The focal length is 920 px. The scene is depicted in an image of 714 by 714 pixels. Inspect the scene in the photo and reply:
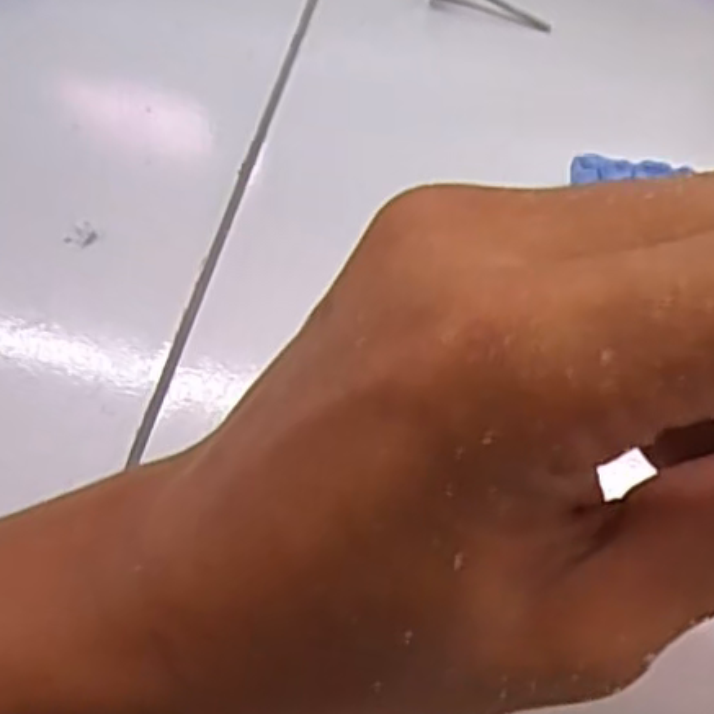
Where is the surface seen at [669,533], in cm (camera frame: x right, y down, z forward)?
(4.8, 2.7, 14.5)

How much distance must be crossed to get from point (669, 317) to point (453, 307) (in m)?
0.026

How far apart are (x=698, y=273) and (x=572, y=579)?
0.053 meters

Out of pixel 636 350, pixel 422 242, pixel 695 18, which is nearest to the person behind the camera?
pixel 636 350

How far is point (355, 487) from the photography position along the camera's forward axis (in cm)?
13.1

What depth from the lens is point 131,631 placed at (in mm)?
158

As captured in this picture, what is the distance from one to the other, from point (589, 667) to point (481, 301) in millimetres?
63

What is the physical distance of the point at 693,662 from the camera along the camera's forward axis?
0.214 meters

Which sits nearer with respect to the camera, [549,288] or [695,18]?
[549,288]

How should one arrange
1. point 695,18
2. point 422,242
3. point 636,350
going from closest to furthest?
point 636,350, point 422,242, point 695,18

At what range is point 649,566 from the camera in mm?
143

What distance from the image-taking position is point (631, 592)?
5.62 inches

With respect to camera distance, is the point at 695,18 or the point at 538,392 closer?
the point at 538,392

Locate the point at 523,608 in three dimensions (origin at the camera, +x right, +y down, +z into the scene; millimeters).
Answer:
(24, 37, 137)

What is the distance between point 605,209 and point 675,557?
0.054 metres

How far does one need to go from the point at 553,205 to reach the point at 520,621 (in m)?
0.061

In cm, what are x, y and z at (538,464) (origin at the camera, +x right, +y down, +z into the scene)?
(2.4, 1.4, 12.2)

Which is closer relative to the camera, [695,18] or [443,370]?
[443,370]

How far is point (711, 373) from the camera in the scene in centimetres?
11.2

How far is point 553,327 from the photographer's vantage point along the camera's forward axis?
0.371ft

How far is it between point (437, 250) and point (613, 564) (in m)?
0.055

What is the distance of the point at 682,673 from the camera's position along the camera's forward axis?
213mm

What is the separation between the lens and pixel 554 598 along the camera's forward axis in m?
0.140
